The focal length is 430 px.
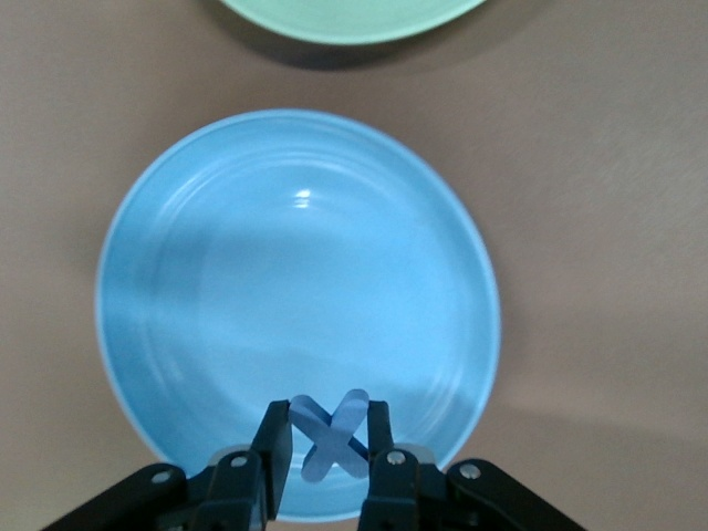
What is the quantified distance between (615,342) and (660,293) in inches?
1.21

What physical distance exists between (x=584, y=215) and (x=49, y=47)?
0.990ft

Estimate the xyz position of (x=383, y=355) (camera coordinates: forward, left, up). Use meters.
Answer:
(0.219, -0.014, -0.045)

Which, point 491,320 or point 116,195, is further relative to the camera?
point 116,195

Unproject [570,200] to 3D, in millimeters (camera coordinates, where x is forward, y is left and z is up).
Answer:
(204, -102, 32)

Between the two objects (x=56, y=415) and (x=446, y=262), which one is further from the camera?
(x=56, y=415)

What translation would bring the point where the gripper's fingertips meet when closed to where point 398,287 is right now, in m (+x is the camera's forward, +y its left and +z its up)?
(0.051, -0.032, 0.050)

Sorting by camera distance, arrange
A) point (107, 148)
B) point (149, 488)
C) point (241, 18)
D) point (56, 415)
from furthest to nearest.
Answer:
point (56, 415) → point (107, 148) → point (241, 18) → point (149, 488)

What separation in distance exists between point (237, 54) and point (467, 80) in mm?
119

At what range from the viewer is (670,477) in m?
0.21

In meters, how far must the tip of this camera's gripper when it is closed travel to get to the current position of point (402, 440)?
0.07

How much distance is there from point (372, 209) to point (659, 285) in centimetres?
14.2

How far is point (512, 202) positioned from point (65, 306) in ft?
0.86

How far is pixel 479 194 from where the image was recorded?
210 millimetres

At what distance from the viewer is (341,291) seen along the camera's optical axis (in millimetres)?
220

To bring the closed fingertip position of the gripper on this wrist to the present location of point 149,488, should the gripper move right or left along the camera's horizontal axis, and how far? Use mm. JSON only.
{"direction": "left", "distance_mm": 40}

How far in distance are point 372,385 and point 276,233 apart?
0.304ft

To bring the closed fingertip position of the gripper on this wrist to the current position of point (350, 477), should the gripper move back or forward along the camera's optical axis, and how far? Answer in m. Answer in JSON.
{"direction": "forward", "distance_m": 0.052}

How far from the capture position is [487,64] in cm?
20.3

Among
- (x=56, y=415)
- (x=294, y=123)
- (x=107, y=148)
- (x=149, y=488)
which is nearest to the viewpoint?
(x=149, y=488)

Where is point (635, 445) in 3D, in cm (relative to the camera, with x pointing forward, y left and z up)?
(21.0, -13.9, -8.8)

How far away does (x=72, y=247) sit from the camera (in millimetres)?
251

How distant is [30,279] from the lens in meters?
0.26

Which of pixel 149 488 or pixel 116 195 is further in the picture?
pixel 116 195

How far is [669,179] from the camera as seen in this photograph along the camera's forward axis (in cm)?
19.6

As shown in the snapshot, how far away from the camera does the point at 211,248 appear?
22.6 cm

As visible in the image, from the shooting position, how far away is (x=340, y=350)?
0.22 m
